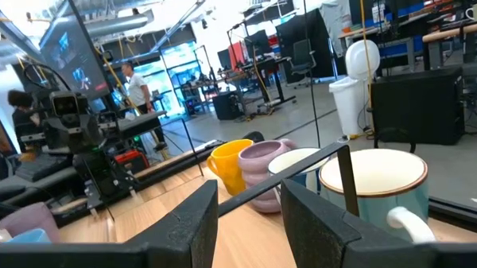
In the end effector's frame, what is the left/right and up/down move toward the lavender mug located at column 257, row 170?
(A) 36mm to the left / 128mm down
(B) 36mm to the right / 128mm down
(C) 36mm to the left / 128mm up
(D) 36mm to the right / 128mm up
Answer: B
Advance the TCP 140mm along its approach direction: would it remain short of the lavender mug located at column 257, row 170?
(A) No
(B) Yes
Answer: B
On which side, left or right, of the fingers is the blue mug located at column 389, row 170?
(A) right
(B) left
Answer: A
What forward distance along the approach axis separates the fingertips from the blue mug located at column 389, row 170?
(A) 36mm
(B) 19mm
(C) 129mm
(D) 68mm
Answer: C
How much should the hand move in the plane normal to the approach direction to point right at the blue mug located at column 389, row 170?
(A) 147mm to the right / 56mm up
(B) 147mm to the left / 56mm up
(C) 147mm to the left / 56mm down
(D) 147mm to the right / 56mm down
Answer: D
